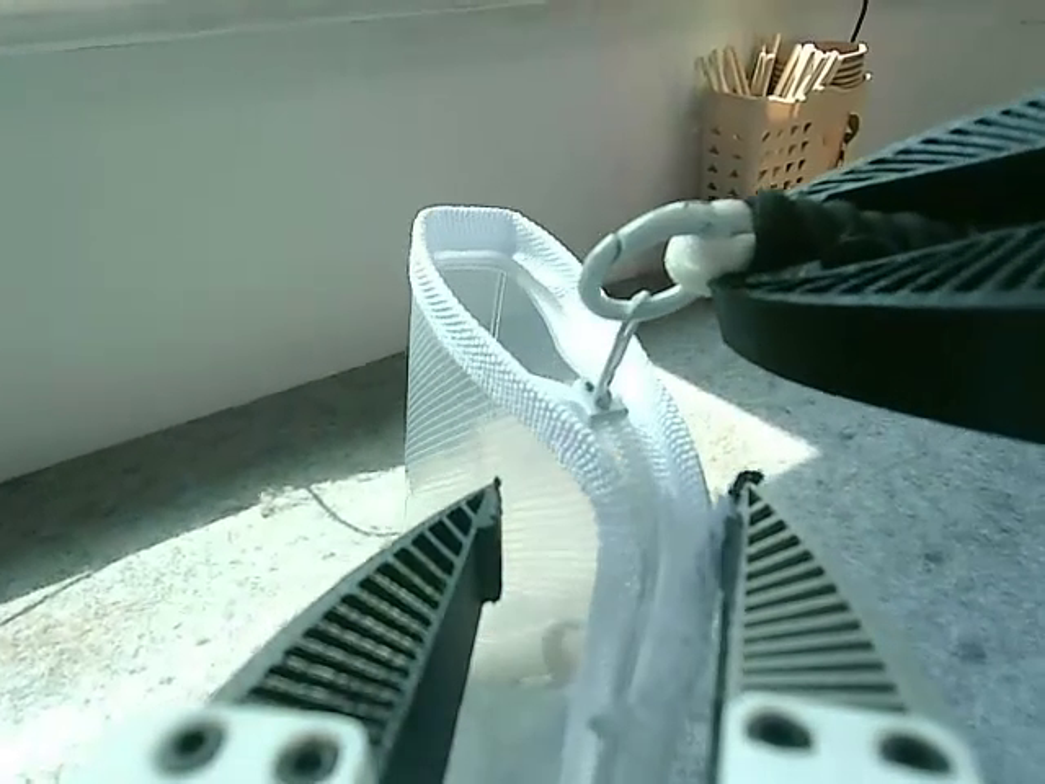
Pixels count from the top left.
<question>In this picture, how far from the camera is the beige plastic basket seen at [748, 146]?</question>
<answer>63.0 cm.</answer>
